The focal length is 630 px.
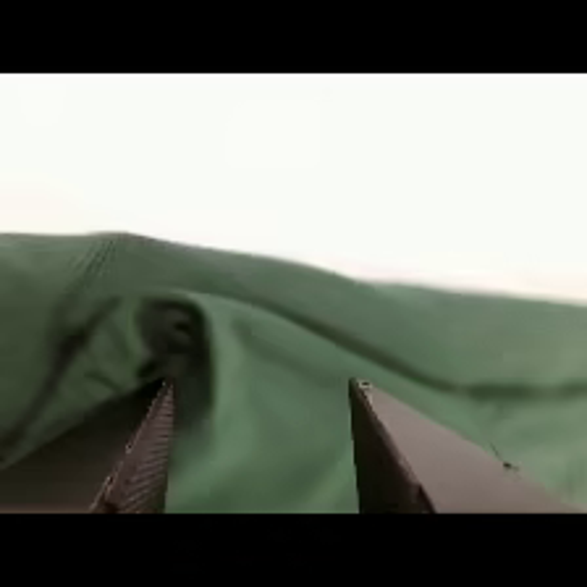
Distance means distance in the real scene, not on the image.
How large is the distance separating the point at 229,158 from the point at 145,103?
0.03 meters

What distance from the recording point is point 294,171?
0.21 meters

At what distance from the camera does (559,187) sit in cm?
29.5

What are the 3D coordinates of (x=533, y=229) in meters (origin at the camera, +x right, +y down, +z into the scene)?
(0.121, -0.035, 0.294)

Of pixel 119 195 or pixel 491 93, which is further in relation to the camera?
pixel 491 93

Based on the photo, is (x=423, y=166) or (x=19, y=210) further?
(x=423, y=166)

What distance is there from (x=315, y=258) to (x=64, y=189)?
93 millimetres

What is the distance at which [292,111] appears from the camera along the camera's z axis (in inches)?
7.96

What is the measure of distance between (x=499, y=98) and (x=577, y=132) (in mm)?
61

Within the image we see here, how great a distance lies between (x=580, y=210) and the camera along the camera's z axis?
0.31 meters

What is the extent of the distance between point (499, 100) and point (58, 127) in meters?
0.18

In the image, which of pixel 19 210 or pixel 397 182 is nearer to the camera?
pixel 19 210

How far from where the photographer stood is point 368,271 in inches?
9.64

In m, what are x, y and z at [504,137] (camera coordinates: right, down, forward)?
(0.096, -0.069, 0.263)

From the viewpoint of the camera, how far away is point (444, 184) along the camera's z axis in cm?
25.2

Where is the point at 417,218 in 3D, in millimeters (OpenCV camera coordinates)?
(58, -34, 251)

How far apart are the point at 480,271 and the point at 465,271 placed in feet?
0.04

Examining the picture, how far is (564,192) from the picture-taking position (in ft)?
0.98

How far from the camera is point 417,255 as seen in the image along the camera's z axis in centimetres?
25.8

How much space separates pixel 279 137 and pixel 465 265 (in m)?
0.12

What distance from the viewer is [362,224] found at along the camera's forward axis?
23.6 centimetres
